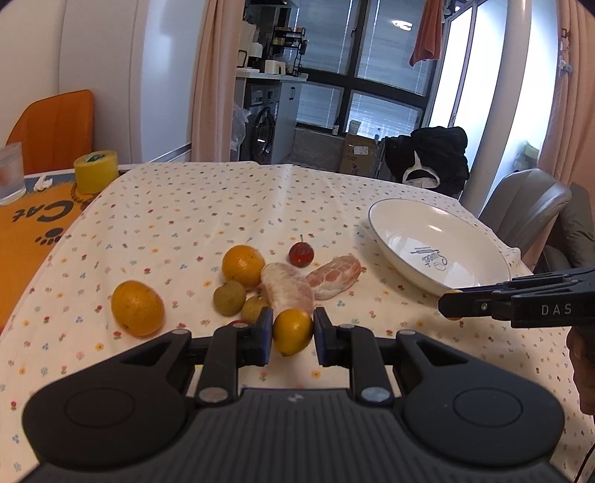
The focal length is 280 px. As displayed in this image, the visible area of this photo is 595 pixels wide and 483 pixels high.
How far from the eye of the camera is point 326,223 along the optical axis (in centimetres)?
37.1

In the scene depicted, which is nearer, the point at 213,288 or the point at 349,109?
the point at 213,288

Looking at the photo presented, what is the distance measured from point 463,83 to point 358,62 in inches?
47.05

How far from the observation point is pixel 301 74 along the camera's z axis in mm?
2416

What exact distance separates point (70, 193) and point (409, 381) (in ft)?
1.681

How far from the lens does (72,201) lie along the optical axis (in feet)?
1.074

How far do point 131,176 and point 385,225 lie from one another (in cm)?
39.6

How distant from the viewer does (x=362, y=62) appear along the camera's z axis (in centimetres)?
222.8

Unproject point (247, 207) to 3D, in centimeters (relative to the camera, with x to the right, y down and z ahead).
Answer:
(-6.6, -5.7, 37.3)

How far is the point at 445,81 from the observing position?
1.800 meters

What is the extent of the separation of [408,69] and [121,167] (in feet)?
8.981

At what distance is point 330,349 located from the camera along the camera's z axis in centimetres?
9.9

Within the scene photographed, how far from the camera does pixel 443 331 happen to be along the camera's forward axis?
9.24 inches

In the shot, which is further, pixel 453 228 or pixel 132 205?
pixel 453 228

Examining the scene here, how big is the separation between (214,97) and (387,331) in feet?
3.847

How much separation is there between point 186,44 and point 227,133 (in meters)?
0.502

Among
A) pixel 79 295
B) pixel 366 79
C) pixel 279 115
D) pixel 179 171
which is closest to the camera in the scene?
pixel 79 295

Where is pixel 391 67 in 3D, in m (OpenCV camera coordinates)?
(0.943, -1.780, 2.182)

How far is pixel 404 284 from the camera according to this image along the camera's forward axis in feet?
0.948

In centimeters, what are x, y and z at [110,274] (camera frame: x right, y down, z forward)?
(-17.1, 2.4, 21.5)

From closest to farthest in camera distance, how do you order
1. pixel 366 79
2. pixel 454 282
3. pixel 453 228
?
pixel 454 282, pixel 453 228, pixel 366 79

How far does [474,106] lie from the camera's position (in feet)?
4.123

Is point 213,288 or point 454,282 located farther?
point 454,282
